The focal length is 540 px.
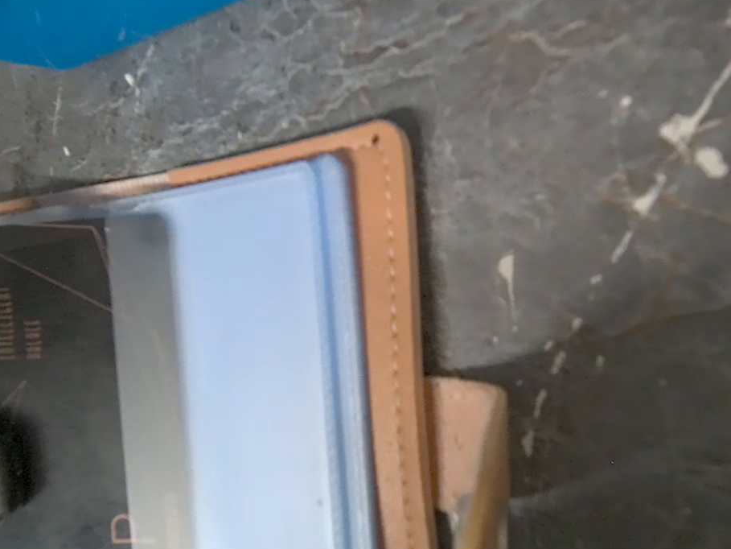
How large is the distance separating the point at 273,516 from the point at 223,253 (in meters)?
0.048

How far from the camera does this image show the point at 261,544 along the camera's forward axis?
104mm

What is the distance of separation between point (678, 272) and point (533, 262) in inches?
0.84

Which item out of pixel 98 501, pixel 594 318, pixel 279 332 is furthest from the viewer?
pixel 98 501

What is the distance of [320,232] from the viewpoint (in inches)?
3.76

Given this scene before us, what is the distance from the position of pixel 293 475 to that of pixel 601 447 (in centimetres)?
5.5

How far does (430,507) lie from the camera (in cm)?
8.9

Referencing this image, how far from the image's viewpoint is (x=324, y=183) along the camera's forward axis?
95mm

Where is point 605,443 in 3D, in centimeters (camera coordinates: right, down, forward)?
(3.7, 2.5, 7.9)

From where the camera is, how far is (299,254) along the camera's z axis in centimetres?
9.8

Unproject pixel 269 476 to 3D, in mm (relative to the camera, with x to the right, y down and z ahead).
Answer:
(-18, 36, 103)

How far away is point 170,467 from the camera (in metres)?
0.116

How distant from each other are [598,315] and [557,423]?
18 mm

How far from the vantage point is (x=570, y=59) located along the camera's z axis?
82mm

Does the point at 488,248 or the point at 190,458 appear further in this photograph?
the point at 190,458

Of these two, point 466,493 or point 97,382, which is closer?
point 466,493

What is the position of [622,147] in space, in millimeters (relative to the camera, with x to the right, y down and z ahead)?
(38, -18, 78)

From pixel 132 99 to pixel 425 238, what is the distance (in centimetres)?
8.0

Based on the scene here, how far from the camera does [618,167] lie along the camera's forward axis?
0.255 feet

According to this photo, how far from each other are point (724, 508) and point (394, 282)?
59 mm

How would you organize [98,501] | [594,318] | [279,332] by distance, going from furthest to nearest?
[98,501]
[279,332]
[594,318]

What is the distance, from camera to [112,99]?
0.136m

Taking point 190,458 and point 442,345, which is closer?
point 442,345
